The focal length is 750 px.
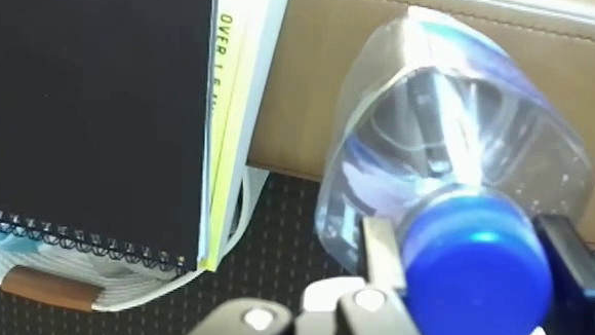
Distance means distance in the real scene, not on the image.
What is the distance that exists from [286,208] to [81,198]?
0.78 meters

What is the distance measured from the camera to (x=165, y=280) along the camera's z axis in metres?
0.84

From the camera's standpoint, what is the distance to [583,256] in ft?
0.49

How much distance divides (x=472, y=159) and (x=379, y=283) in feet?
0.23

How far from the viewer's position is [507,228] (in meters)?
0.15

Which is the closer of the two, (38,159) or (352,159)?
(352,159)

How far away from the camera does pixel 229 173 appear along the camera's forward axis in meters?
0.32

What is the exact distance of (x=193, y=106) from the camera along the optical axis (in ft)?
1.01

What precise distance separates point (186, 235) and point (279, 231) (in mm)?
798

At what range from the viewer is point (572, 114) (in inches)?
12.08

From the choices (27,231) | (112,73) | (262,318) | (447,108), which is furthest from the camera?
(27,231)

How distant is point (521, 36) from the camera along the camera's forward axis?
1.000ft

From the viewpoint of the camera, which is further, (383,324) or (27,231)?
(27,231)

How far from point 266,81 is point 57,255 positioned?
0.65 metres

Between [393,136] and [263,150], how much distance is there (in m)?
0.15

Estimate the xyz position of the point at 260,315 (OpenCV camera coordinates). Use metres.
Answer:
(-0.006, 0.024, 0.120)

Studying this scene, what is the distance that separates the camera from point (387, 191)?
0.20 m

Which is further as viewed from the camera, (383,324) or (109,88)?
(109,88)

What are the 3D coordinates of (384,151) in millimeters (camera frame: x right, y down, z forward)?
(24, -4, 204)

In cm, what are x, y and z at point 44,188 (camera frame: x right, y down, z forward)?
(-11.3, 1.0, 34.4)

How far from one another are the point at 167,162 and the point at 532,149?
0.17 meters

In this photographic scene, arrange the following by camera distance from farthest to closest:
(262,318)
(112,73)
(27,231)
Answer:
1. (27,231)
2. (112,73)
3. (262,318)

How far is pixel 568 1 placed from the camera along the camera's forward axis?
30.4 centimetres
